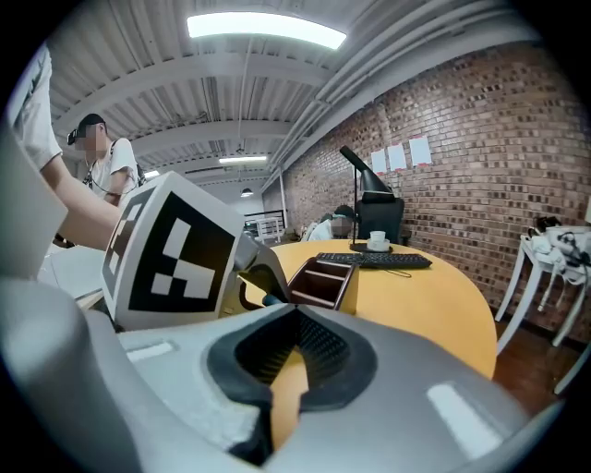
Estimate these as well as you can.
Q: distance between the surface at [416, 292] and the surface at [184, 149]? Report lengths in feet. About 15.4 ft, straight-line.
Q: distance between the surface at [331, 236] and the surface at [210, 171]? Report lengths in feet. About 14.8 ft, straight-line.
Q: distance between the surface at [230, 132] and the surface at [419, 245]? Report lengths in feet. About 12.0 ft, straight-line.
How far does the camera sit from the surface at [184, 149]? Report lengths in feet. Roughly 8.8 ft from the viewpoint.
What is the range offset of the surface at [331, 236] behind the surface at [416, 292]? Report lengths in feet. Depth difference is 3.7 ft.
